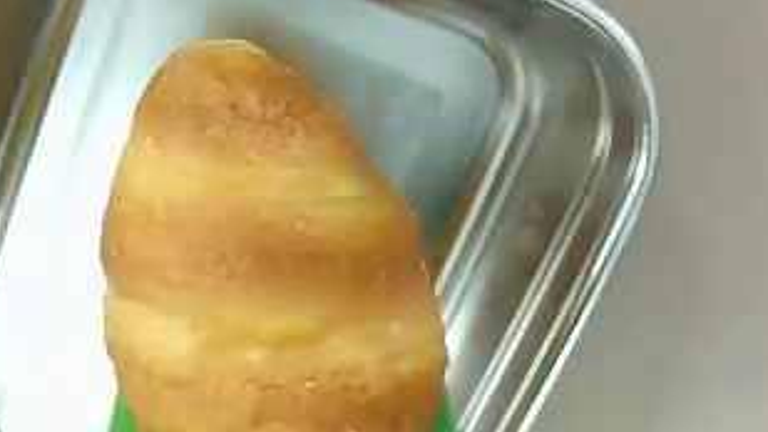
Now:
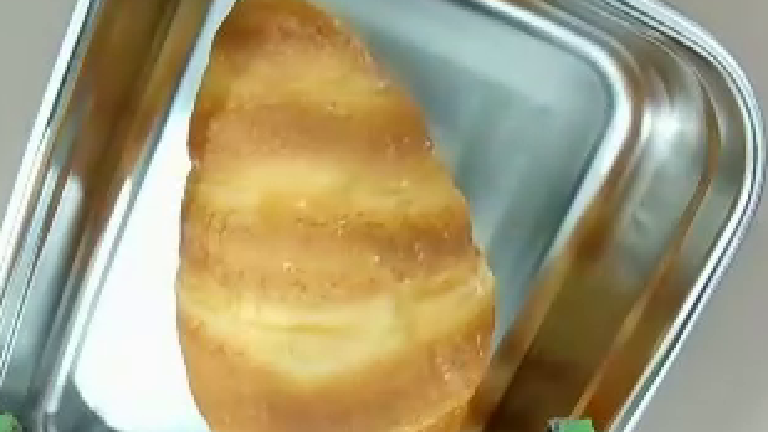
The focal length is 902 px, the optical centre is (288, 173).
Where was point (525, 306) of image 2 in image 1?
hidden
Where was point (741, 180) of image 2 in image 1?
[639, 153]
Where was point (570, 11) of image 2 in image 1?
out of view
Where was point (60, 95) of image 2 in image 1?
out of view
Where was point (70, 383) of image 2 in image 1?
out of view
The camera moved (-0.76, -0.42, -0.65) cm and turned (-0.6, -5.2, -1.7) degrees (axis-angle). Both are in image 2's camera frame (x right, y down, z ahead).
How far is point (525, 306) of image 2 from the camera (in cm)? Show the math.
Match in image 1: hidden, so can't triangulate
Depth ≈ 21.3 cm
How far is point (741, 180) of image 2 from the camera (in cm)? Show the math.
Match in image 1: (639, 153)
Lens distortion: too large to triangulate
Depth ≈ 15.0 cm
